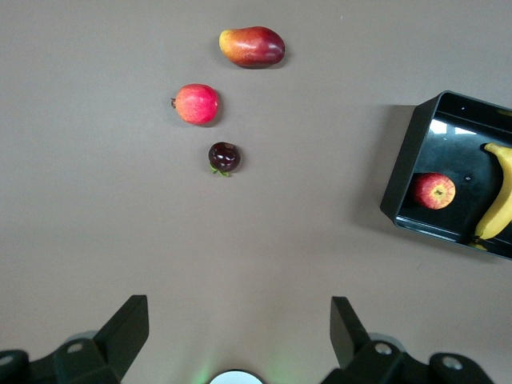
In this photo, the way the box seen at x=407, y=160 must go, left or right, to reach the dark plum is left.
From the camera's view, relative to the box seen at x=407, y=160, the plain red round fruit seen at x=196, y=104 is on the left.
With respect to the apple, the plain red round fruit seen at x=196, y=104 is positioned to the left in the frame.
